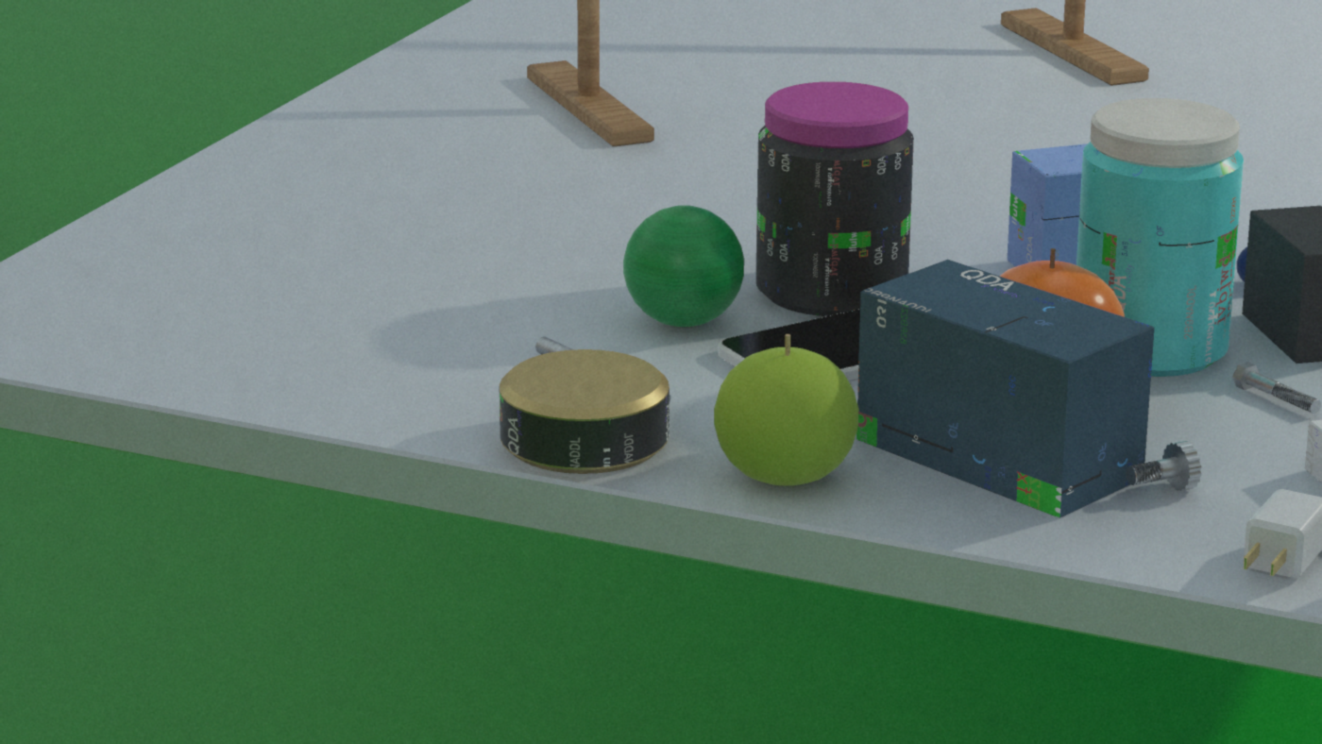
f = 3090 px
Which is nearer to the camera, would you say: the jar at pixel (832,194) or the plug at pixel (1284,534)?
The plug, I think.
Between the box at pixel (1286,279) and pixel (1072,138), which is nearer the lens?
Should be the box at pixel (1286,279).
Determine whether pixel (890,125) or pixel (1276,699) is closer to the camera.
Should be pixel (890,125).
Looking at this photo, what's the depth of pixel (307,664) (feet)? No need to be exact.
9 ft from the camera.
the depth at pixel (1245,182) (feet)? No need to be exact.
It's about 6 ft away.
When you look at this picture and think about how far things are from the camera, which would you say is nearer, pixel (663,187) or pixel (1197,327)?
Looks like pixel (1197,327).
